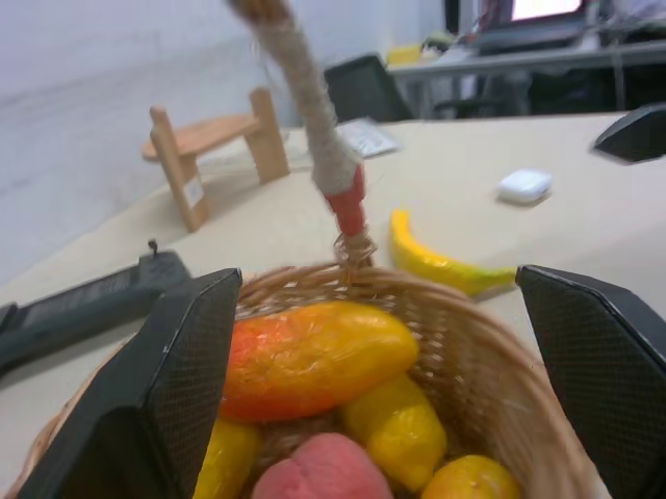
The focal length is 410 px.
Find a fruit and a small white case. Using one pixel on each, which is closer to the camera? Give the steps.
Fruit: pixel (410, 255), depth ≈ 38.3 cm
Small white case: pixel (526, 186), depth ≈ 44.6 cm
Depths: 38.3 < 44.6
Closer: fruit
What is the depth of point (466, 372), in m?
0.197
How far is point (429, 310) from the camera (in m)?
0.207
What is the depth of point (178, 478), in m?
0.065
